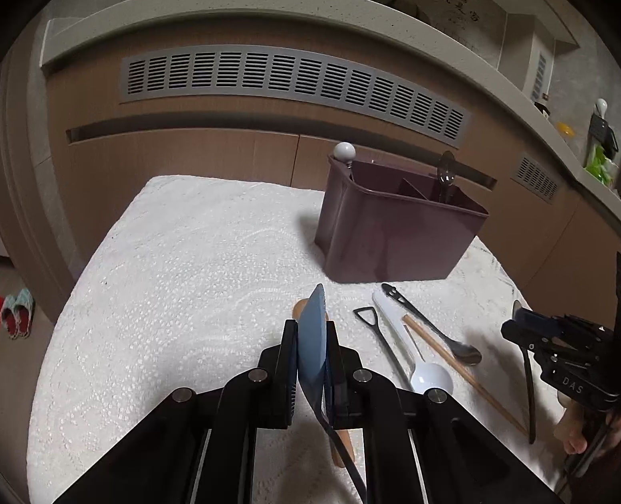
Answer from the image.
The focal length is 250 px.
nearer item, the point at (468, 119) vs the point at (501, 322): The point at (501, 322).
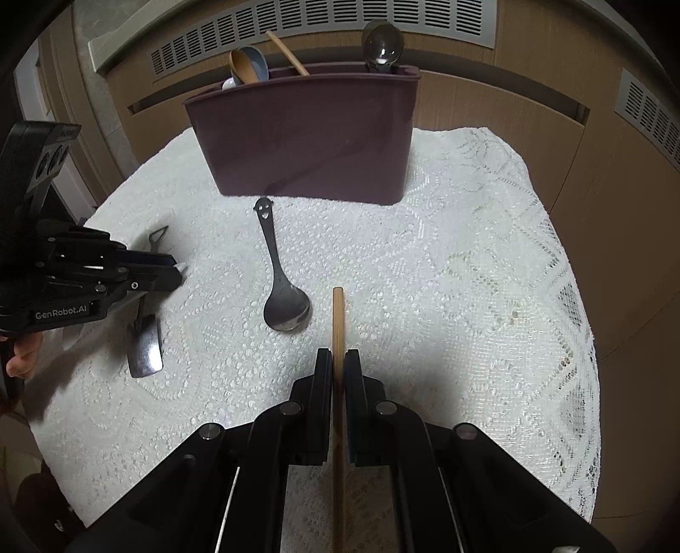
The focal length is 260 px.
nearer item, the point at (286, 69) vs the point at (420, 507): The point at (420, 507).
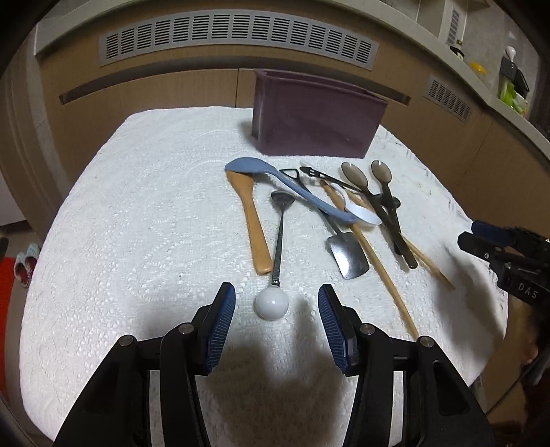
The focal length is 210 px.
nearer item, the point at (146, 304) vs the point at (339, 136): The point at (146, 304).
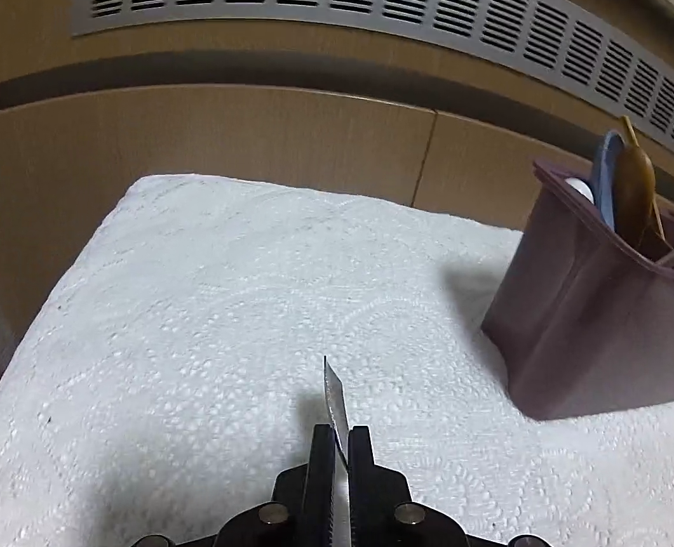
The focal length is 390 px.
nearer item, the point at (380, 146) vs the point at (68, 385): The point at (68, 385).
